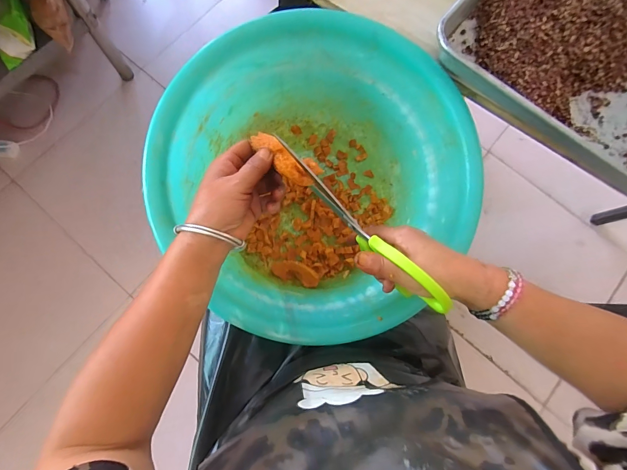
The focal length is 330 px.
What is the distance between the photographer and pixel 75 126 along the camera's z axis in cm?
112.5

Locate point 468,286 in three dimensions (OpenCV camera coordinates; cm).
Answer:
(14.4, 4.8, 31.7)

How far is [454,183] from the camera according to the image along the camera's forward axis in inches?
18.13

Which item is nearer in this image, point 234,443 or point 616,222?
point 234,443

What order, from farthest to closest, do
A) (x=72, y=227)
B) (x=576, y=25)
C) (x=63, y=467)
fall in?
(x=72, y=227) → (x=576, y=25) → (x=63, y=467)

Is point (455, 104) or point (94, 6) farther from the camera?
point (94, 6)

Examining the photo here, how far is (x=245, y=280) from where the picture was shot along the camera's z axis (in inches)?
18.99

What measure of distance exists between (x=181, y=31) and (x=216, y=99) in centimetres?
108.6

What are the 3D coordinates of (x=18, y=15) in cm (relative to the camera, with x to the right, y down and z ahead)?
(-72.0, -53.8, 74.6)

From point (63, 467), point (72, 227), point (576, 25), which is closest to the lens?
point (63, 467)

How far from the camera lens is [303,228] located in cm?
56.2

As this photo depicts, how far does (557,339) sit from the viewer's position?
0.311 meters

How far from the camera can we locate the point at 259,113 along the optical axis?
54.6 cm

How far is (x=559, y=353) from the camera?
12.42 inches

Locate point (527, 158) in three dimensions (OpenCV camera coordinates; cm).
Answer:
(75.2, -27.4, 119.9)

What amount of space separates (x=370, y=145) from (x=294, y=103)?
152mm

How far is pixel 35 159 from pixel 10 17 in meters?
0.505

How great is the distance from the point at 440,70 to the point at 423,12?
10.7 cm

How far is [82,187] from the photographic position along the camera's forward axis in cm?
115.8

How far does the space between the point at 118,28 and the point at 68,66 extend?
278 millimetres

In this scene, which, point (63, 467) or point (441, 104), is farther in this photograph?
point (441, 104)

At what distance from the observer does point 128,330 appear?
0.290 meters

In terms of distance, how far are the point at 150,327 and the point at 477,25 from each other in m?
0.550
